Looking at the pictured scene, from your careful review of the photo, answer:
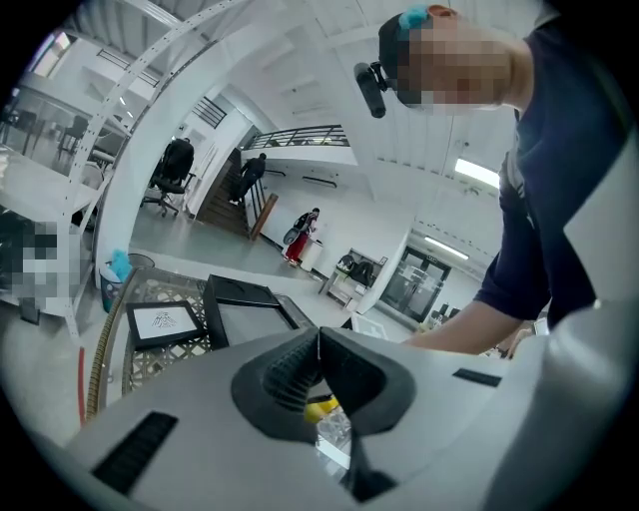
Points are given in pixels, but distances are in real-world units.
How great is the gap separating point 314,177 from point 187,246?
4044 millimetres

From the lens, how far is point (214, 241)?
1946mm

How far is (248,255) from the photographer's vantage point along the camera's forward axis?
2.213 meters

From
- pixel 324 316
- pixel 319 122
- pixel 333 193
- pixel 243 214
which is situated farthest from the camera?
pixel 319 122

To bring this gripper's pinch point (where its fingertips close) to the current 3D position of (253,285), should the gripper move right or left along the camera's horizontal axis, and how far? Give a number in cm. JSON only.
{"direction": "left", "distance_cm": 21.9}

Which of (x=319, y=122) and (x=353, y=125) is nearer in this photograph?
(x=353, y=125)

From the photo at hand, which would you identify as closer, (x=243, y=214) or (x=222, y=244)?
(x=222, y=244)

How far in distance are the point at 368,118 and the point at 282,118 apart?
21.076ft

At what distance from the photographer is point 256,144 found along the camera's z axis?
527.0cm

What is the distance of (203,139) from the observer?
3.790m

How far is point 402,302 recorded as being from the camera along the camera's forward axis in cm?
489.6

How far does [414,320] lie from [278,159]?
6.815 m

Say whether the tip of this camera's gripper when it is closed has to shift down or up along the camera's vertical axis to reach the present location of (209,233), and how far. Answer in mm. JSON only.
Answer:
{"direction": "up", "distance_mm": 392}

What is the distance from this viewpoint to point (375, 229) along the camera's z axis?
3.393m

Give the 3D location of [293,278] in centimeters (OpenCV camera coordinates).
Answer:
(-40.8, 41.5, 239.9)

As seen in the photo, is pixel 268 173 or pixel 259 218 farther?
pixel 268 173

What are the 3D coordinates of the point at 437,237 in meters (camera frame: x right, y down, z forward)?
(3.170, -0.439, 3.352)

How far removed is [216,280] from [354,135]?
96.78 inches

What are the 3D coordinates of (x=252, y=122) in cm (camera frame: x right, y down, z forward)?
(-345.5, -689.4, 597.8)

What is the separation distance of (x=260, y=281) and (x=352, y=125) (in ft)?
8.074

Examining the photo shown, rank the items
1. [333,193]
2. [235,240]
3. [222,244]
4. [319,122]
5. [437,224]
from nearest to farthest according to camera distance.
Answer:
[222,244] → [235,240] → [437,224] → [333,193] → [319,122]

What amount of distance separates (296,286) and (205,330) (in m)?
2.307

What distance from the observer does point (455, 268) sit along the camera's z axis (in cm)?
414.7

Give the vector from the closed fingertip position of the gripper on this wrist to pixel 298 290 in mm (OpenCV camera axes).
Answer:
(-370, 621, 2530)

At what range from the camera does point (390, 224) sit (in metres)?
3.265

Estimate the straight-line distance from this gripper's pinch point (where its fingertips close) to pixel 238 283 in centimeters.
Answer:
39.7

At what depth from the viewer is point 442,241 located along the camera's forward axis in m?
3.289
